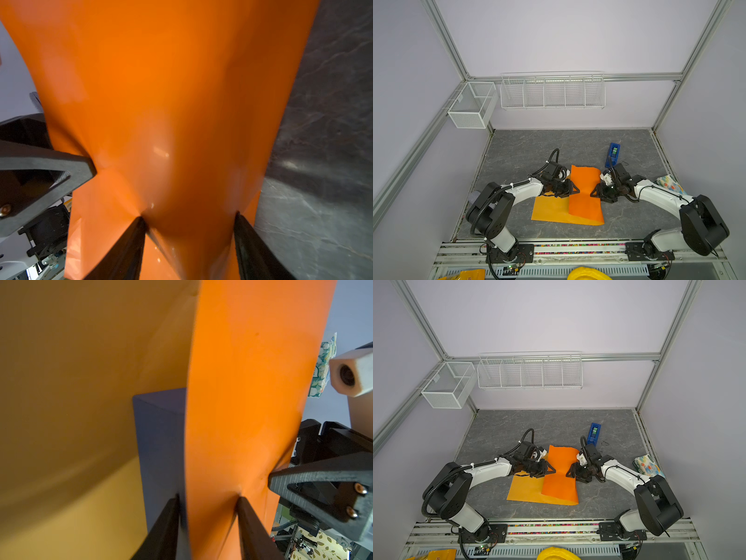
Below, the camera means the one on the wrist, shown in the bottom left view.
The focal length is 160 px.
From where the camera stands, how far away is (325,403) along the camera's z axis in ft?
1.63

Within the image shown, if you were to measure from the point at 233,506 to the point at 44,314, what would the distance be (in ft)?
0.41

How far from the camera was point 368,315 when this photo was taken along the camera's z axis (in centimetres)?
35.8

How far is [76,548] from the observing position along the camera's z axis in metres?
0.11

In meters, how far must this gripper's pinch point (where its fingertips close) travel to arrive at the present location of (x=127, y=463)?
0.06

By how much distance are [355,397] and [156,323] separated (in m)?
0.18

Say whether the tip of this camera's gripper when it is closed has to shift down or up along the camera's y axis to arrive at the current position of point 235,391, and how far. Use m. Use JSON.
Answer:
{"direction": "up", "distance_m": 0.060}

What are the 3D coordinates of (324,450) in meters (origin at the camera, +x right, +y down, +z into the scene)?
(0.158, 0.033, 0.165)

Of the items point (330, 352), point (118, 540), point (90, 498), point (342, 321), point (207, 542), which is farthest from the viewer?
point (342, 321)

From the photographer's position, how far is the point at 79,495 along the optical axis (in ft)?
0.33

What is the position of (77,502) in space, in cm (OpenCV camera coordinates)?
(-6.4, 4.6, 10.2)

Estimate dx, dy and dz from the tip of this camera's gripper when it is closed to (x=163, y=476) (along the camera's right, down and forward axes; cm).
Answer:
(-2.3, -1.8, 0.3)

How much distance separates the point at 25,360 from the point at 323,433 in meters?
0.25

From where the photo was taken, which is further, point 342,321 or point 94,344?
point 342,321

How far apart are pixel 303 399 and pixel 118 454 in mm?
152

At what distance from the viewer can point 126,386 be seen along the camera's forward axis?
10.5 centimetres

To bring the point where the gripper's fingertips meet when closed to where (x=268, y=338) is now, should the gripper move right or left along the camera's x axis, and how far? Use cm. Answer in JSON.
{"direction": "right", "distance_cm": 2.3}

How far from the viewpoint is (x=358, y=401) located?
0.13 meters

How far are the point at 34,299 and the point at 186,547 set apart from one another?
4.86 inches

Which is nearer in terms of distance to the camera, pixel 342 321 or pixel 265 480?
pixel 265 480

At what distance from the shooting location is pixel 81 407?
0.09 m

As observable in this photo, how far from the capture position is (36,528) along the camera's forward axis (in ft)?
0.30

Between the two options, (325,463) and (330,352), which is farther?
(330,352)

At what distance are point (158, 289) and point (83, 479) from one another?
0.391 ft

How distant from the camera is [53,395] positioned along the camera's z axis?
8.3 centimetres

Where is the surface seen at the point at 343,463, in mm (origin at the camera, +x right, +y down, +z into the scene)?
(121, 31, 109)

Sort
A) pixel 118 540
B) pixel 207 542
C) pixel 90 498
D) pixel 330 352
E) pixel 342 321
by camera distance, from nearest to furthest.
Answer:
1. pixel 207 542
2. pixel 90 498
3. pixel 118 540
4. pixel 330 352
5. pixel 342 321
